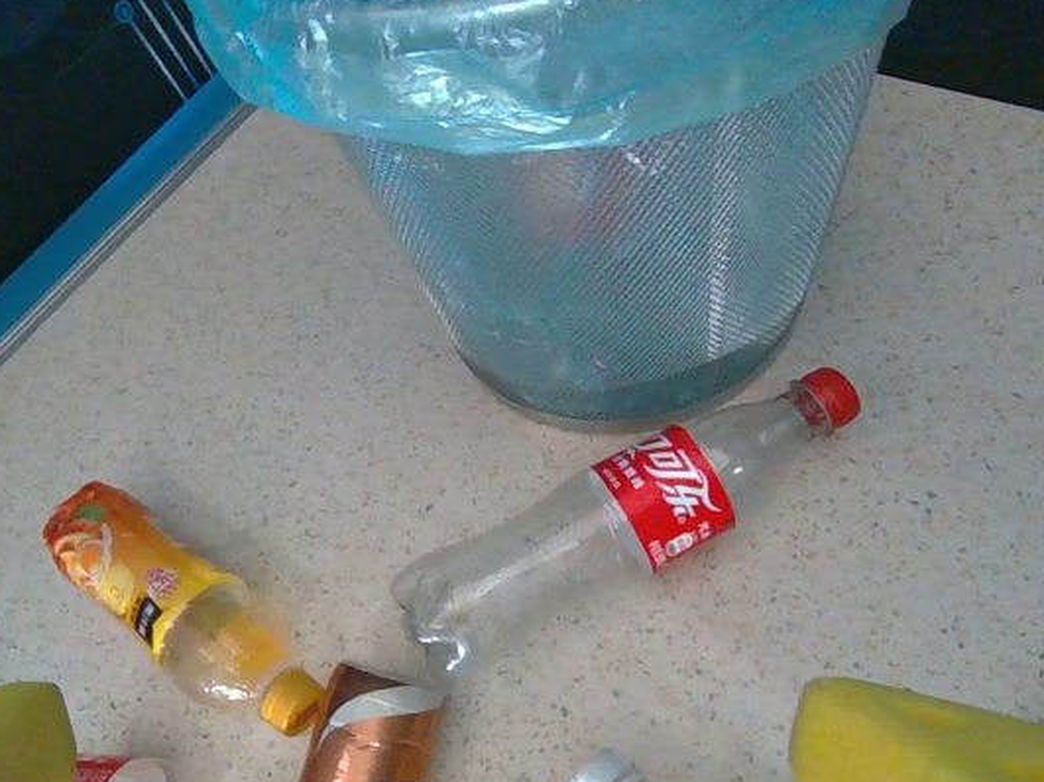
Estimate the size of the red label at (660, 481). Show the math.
Actual span: about 5.4 cm
Edges: (638, 444), (699, 545)
Span in pixels = sqrt((699 - 638)^2 + (545 - 444)^2) = 118 px
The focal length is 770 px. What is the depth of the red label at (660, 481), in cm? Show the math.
Depth = focal length * actual span / span in pixels = 770 * 5.4 / 118 = 35.2 cm
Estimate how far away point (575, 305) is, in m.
0.320
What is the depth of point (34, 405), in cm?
60.0
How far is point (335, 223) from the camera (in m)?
0.589
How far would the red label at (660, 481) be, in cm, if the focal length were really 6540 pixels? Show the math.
Depth = focal length * actual span / span in pixels = 6540 * 5.4 / 118 = 299.3 cm
